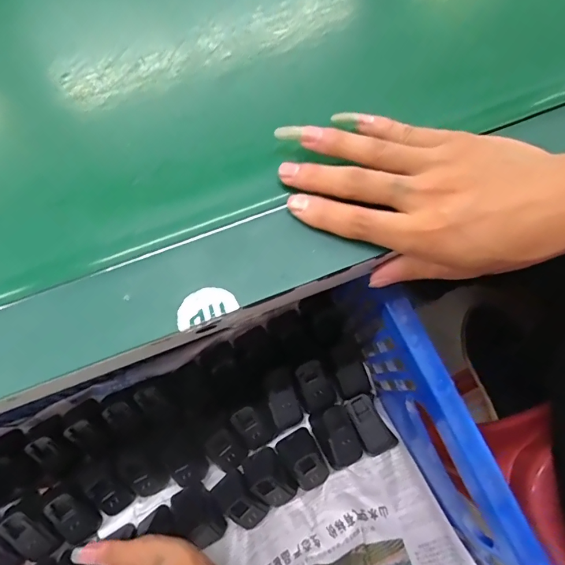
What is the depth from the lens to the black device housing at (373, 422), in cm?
50.9
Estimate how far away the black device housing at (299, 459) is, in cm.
49.9
